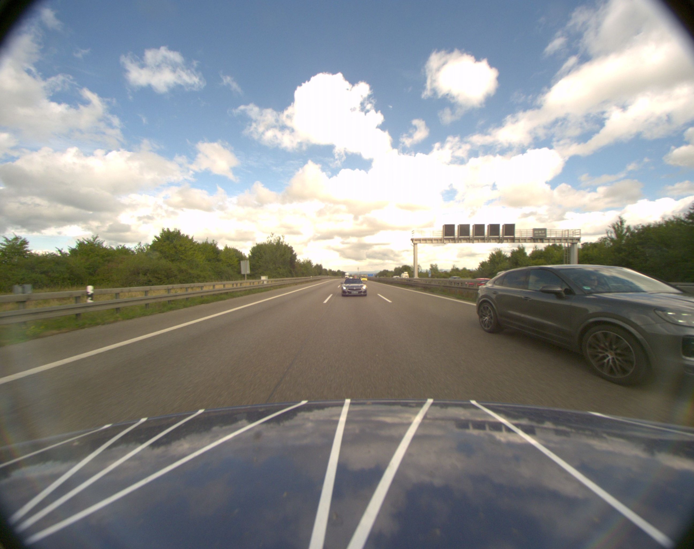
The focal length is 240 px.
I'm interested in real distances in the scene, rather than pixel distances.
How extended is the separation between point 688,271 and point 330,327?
126 ft

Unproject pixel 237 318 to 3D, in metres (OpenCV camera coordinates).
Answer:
(-4.39, 1.63, 9.63)

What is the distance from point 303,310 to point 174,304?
6964mm

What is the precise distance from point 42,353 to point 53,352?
17 cm

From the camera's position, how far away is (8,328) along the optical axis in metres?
6.08

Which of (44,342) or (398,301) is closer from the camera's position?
(44,342)

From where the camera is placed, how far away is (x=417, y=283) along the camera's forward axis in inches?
1047

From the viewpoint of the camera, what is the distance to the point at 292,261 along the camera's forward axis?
51.8 meters

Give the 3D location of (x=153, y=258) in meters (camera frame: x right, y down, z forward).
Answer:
(-19.54, -1.88, 24.40)

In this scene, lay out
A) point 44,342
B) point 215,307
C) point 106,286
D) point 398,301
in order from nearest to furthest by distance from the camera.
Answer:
point 44,342, point 215,307, point 398,301, point 106,286

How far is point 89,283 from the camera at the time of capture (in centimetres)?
2698

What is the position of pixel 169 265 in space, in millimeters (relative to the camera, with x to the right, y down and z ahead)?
(-17290, -1165, 23583)

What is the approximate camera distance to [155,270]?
23.9 m

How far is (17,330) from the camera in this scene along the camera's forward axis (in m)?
7.01

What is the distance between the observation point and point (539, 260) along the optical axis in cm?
4514

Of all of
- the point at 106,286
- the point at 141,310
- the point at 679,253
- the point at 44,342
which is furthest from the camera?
the point at 679,253

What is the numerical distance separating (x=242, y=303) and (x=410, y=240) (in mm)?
23211

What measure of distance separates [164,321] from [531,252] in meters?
67.7

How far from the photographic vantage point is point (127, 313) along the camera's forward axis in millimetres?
9920

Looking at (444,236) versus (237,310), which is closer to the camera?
(237,310)

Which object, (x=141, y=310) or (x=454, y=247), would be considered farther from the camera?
(x=454, y=247)

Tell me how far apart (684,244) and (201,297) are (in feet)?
141

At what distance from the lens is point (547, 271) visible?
137 feet
